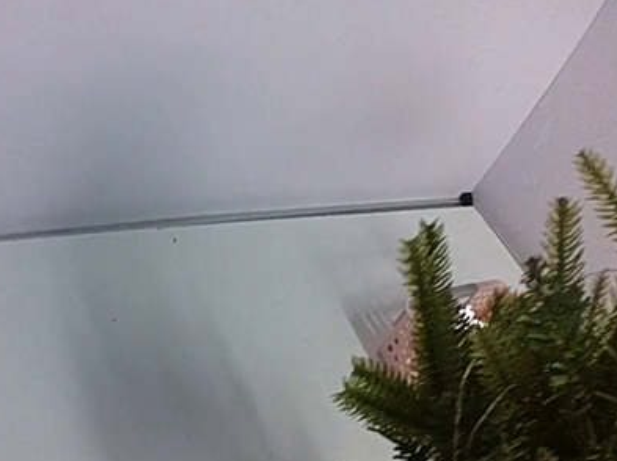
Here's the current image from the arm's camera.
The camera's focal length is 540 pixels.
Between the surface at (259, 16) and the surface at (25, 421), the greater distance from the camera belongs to the surface at (259, 16).
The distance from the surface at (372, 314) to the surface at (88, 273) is 35 cm.
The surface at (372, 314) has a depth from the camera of 68 cm.
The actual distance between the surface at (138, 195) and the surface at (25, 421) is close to 30 cm.
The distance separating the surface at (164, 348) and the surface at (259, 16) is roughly 35 cm.
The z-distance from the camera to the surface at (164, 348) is 51 cm.
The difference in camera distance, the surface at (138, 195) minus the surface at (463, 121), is -23 cm.
